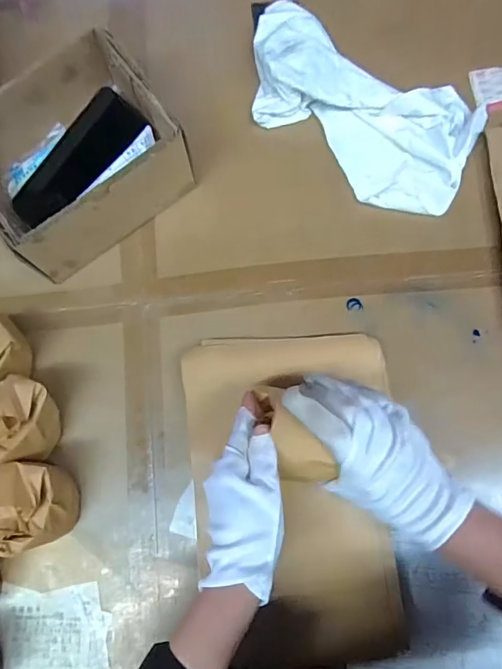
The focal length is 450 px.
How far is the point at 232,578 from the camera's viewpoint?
0.303 metres

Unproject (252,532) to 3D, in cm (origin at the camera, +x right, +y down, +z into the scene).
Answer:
(0.1, 14.6, 31.9)

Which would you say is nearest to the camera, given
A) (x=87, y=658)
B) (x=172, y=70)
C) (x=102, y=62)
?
(x=87, y=658)

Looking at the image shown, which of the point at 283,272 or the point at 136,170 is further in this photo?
the point at 283,272

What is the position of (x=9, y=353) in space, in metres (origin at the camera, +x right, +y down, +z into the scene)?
(-0.241, 0.020, 0.447)

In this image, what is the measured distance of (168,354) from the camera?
0.493 m

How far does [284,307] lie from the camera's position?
498 millimetres

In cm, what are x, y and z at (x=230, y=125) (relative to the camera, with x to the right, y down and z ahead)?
(-2.4, -23.6, 54.8)

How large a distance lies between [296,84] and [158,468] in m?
0.431

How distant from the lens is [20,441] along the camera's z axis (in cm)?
41.7

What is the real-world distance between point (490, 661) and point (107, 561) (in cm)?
38.9

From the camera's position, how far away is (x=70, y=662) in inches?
16.37

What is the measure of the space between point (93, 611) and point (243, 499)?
24.4 cm

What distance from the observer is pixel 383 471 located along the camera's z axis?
1.139 feet

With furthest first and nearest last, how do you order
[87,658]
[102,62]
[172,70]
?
[172,70] → [102,62] → [87,658]

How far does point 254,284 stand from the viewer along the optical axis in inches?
19.95

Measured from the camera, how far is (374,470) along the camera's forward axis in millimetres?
347

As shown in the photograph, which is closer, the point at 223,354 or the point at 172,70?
the point at 223,354

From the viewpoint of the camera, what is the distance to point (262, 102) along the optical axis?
1.786 feet

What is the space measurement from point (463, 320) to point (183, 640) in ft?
1.307

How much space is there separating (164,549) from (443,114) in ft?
1.810

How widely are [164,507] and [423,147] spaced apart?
0.472 m

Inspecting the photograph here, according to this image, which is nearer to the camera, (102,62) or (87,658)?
(87,658)
